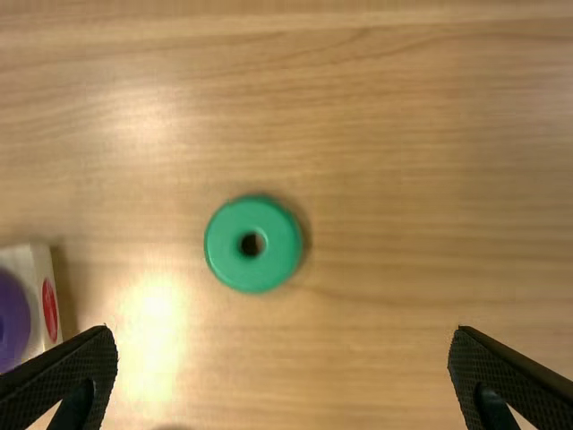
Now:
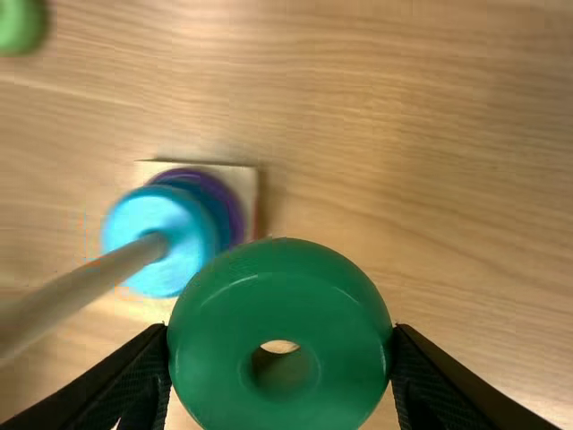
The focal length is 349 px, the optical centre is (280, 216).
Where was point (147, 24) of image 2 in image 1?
out of view
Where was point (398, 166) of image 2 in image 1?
[197, 205]
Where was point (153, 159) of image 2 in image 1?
out of view
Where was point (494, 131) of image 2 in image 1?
[284, 145]
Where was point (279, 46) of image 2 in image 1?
[50, 115]
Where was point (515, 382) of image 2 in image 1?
out of view
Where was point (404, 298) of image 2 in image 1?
[249, 356]
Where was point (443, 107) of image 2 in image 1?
[225, 135]
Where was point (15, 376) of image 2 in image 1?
out of view
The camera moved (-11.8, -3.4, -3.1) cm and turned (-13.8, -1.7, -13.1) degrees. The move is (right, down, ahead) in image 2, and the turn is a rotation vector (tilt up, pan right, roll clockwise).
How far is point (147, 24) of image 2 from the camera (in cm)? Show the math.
In image 1: out of view, so can't triangulate
Depth ≈ 23.8 cm
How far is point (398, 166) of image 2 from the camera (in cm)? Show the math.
In image 1: (197, 205)
Lens distortion: small
Corrected for the turn = (197, 205) rotated by (13.8, 1.7, 13.1) degrees = (219, 101)
Disparity in x = 219 - 398 = -179 px
Pixels from centre = 219 - 280 = -61 px
Depth = (focal length · move right - pixels from centre · move ahead) / disparity = (349 · (-11.8) - (-61) · (-3.1)) / (-179) = (-4118.2 - 189.1) / (-179) = -4307.3 / (-179) = 24.1 cm
